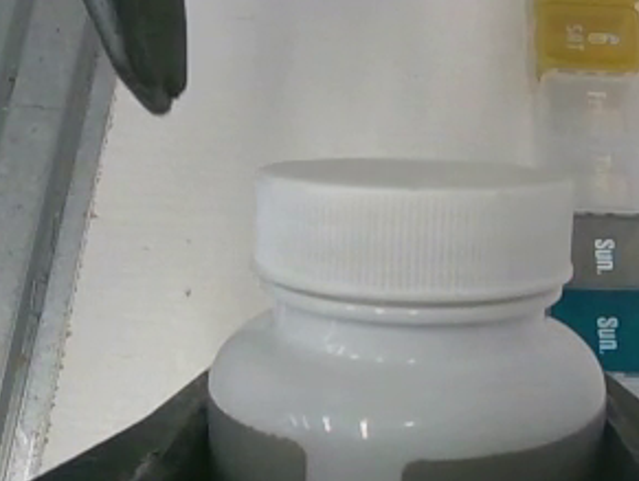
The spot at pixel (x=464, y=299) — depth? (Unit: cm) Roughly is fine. 9cm
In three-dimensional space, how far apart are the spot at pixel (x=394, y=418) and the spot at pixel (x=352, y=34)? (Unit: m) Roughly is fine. 0.28m
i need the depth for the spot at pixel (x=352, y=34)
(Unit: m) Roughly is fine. 0.35m
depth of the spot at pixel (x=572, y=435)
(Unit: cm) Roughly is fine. 9cm
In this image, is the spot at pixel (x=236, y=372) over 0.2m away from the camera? no
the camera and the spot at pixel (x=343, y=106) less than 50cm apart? yes
